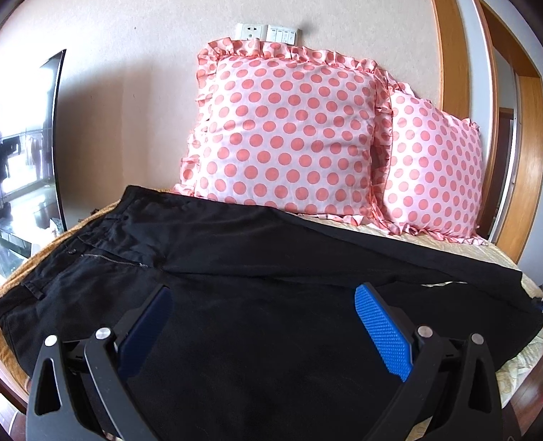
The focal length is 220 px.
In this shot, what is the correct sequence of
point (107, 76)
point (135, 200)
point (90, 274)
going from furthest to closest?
point (107, 76)
point (135, 200)
point (90, 274)

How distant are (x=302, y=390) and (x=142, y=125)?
71.0 centimetres

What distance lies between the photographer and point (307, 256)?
294 mm

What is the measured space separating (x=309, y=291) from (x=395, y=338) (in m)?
0.18

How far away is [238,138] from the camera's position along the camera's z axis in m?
0.45

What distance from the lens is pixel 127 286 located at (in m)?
0.20

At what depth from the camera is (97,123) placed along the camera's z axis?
509mm

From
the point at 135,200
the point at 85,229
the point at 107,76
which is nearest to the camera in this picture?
the point at 85,229

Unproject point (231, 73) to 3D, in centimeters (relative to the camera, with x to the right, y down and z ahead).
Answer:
(-9.4, -35.5, 43.6)

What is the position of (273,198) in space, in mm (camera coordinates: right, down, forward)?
(5, -47, 465)

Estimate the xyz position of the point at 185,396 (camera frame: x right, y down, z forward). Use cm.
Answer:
(-5.9, 12.3, 10.8)

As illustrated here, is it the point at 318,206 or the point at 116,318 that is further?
the point at 318,206

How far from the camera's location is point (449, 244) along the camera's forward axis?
17.35 inches

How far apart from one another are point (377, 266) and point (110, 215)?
18.08 inches

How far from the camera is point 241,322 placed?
189 millimetres

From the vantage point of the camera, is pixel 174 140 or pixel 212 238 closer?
pixel 212 238

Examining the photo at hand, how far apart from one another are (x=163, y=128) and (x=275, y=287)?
21.90 inches

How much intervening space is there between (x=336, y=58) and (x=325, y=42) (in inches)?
2.28

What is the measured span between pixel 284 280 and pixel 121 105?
697 mm

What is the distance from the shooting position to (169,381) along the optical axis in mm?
115

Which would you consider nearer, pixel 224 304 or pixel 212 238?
pixel 224 304

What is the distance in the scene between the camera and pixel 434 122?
1.371 feet

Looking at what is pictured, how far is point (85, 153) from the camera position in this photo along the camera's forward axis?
1.781 ft
